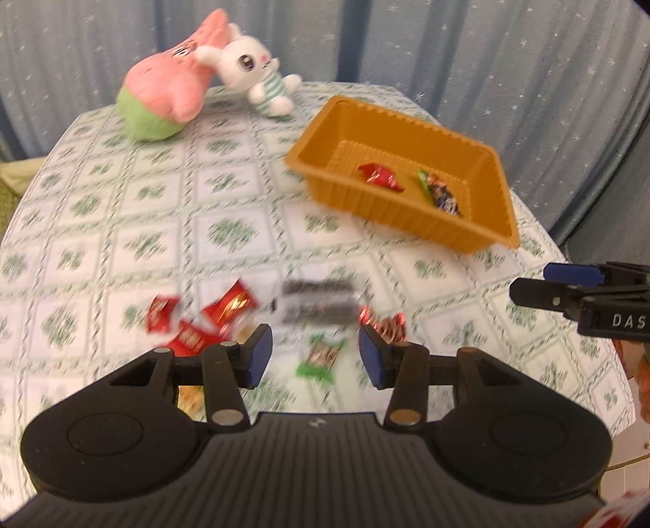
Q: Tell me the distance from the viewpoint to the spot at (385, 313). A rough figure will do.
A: ~279 mm
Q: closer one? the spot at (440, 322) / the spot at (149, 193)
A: the spot at (440, 322)
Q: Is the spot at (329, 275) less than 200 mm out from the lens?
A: nope
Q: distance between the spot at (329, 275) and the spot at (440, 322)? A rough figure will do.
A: ~121 mm
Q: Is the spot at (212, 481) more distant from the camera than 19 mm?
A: yep
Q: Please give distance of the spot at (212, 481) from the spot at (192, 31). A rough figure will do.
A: ~843 mm
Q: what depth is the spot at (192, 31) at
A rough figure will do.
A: ~551 mm
